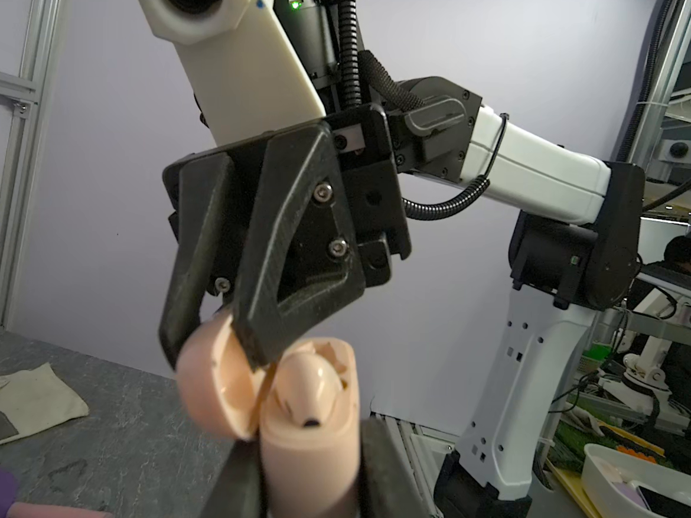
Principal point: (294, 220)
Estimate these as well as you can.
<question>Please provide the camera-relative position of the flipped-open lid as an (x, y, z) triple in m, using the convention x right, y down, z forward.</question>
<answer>-0.018, 0.032, 0.079</answer>
